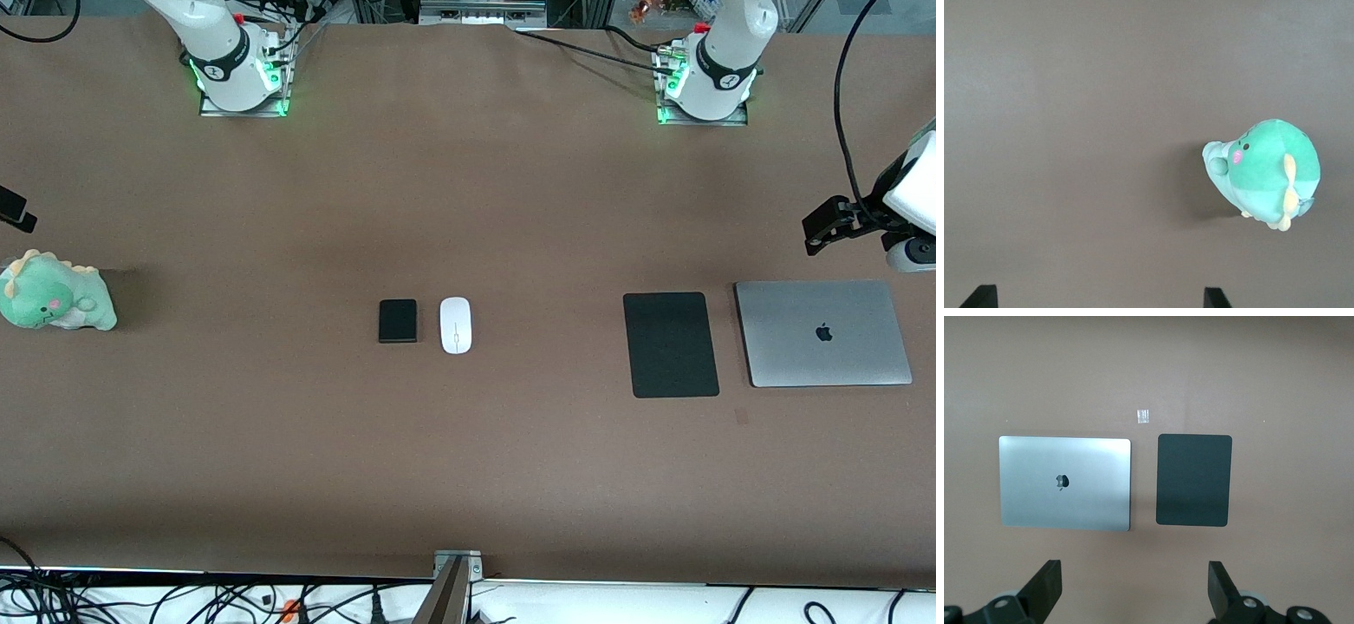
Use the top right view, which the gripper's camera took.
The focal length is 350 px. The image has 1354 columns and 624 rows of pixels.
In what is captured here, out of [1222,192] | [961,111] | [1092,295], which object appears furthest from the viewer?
[1092,295]

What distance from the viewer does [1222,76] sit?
561 mm

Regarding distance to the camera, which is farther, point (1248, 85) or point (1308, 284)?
point (1308, 284)

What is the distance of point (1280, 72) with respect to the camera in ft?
1.847

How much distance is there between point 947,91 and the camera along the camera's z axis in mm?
548

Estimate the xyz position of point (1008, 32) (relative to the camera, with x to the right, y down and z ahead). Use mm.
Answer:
(-220, -189, 541)

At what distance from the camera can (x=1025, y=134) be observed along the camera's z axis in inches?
22.10

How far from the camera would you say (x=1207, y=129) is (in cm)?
57.0

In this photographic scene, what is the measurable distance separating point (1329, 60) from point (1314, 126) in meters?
0.103

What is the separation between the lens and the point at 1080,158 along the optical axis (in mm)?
569

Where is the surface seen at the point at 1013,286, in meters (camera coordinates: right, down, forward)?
(-0.239, 0.234, 0.593)

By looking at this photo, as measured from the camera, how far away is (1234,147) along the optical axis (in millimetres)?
441

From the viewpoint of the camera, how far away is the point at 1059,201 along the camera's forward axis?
57.7 centimetres

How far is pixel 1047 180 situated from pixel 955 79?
218 millimetres

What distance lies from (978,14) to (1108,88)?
0.233 metres

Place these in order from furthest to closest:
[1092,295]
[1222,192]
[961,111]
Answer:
[1092,295], [961,111], [1222,192]

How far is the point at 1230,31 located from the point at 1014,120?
36.8cm

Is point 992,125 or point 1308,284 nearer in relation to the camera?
point 992,125

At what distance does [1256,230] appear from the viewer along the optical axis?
595 millimetres

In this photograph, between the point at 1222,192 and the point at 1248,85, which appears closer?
the point at 1222,192

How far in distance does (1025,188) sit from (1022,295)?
19.3cm

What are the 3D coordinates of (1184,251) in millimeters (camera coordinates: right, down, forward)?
(59, 166, 595)

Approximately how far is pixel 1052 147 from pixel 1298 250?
44.8 cm
